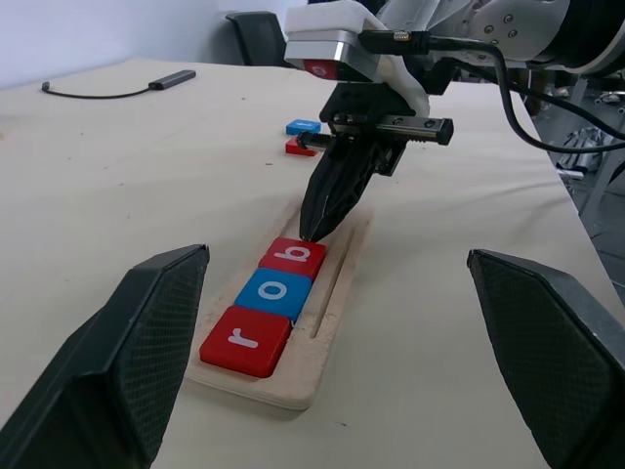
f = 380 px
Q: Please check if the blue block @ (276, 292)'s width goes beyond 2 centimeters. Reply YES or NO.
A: YES
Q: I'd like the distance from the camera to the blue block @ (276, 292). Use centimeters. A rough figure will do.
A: 20 centimeters.
